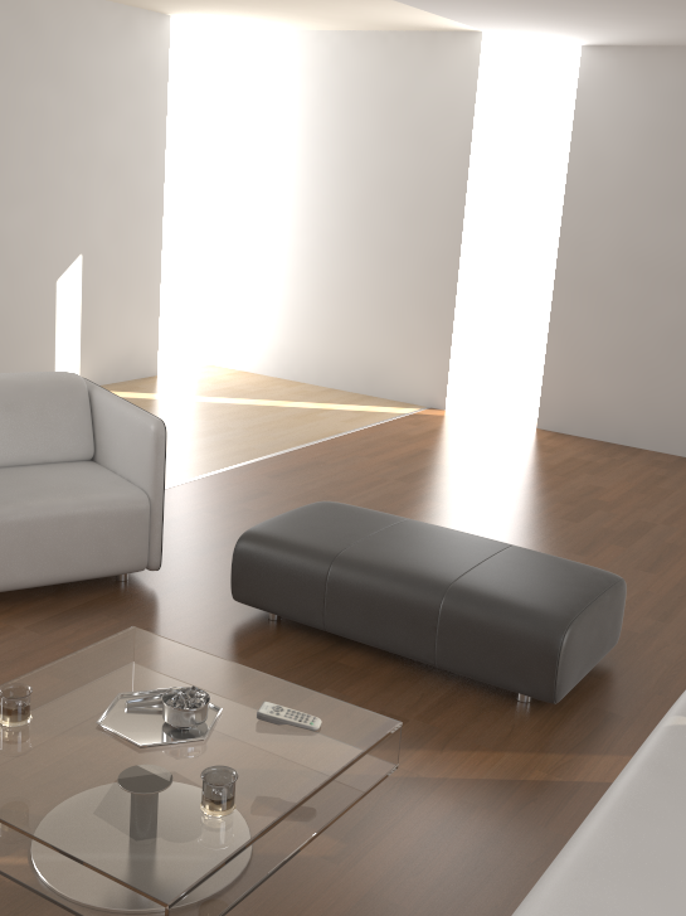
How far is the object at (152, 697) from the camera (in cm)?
279.6
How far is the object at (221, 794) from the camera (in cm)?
237.5
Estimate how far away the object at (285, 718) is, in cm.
276.7
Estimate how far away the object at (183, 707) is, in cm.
272.1
